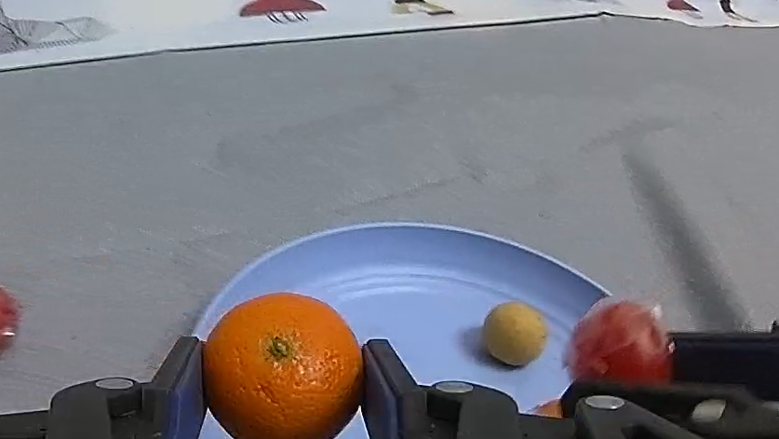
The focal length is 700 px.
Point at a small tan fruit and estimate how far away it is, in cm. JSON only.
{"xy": [512, 328], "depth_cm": 27.3}
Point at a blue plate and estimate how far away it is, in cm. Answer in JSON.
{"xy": [413, 286], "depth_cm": 31.2}
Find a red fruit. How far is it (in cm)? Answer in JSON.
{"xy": [621, 340], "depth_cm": 16.0}
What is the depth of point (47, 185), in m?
0.355
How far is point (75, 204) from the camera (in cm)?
34.6
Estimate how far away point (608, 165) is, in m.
0.441
